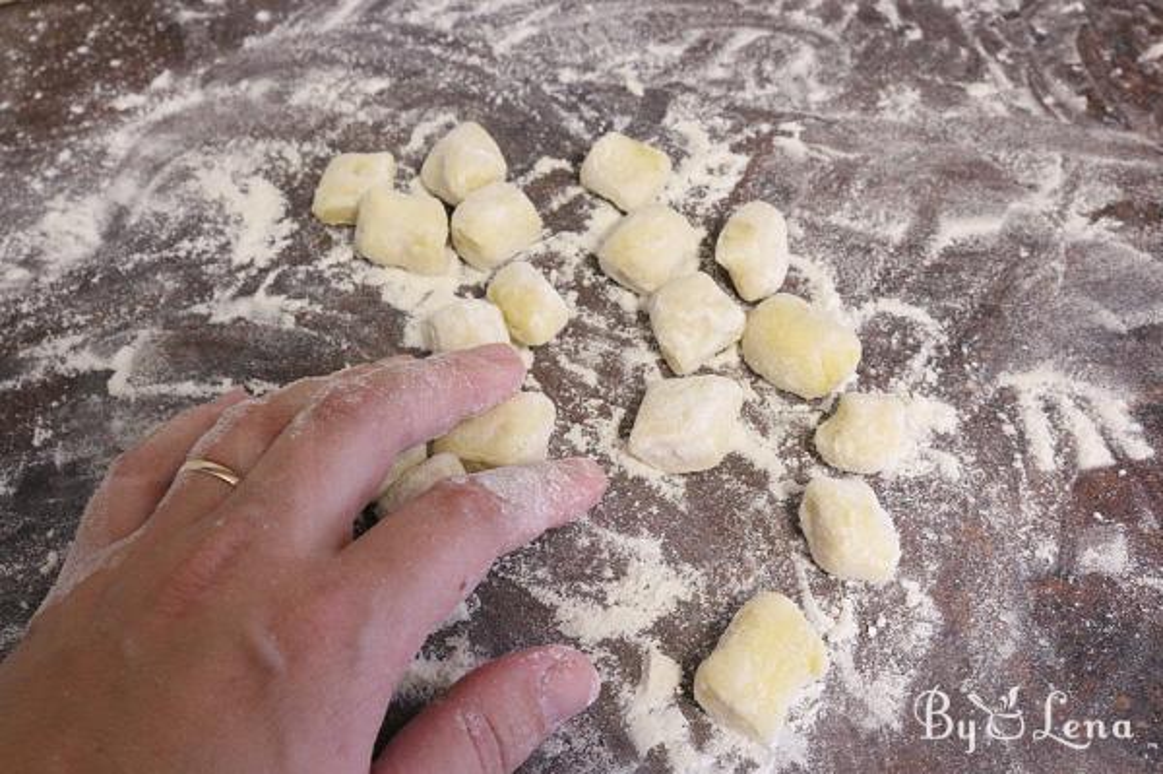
<question>the small dough piece at (760, 668), width
Answer in inches. Just the number.</question>
<answer>0.8</answer>
<question>Along the viewing direction, how far away is the small dough piece at (760, 668)? Answer in inches. Just the number.</question>
<answer>12.1</answer>
<question>Tell me the actual length of the small dough piece at (760, 668). Answer in inches. Just the number.</question>
<answer>1.1</answer>
